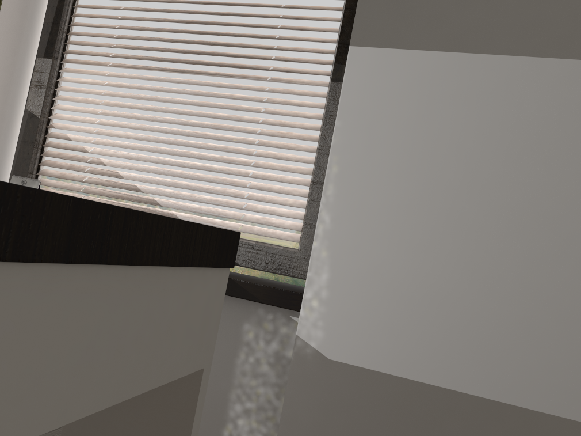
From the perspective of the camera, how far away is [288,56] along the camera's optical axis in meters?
12.1

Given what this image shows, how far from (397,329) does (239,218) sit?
661mm

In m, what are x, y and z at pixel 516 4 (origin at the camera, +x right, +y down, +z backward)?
(0.52, -0.49, -1.17)

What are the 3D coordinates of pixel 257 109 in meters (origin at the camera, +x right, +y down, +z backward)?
(-0.11, -0.35, -1.65)

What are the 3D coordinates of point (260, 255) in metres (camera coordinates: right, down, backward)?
(-0.09, 0.11, -1.55)

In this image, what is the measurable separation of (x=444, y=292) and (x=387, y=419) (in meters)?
0.31

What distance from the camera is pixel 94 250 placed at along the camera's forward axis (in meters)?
0.43

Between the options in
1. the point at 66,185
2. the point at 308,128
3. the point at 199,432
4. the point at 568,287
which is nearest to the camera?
the point at 568,287

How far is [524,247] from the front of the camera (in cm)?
111

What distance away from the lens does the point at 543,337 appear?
108cm

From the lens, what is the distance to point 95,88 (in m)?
9.75

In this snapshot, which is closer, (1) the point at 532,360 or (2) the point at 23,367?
(2) the point at 23,367

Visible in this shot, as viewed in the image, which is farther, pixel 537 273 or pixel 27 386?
pixel 537 273

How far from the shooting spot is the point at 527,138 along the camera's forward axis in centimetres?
113

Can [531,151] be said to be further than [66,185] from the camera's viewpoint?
No

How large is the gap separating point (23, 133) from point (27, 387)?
170 centimetres

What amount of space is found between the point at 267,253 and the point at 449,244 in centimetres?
58

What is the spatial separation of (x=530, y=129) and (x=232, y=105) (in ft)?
3.04

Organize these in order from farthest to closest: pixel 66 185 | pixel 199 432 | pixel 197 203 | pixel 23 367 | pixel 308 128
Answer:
pixel 197 203, pixel 66 185, pixel 308 128, pixel 199 432, pixel 23 367

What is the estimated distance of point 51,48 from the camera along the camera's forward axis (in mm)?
1853

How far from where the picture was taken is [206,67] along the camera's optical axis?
36.0ft

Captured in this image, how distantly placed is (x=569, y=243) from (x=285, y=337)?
0.71m

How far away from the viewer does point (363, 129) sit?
1.24 metres
